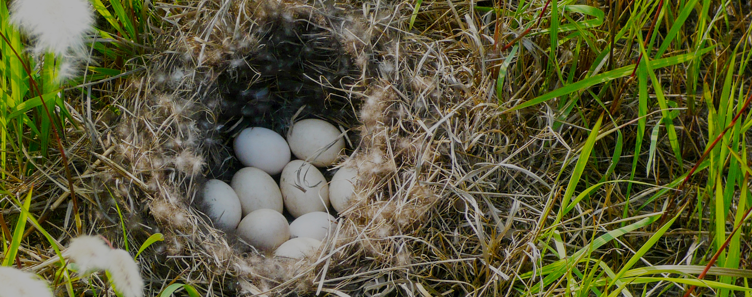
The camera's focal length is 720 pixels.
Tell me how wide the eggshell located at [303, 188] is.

4.6 cm

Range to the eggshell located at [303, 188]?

70.0 cm

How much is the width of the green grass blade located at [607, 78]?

0.8 cm

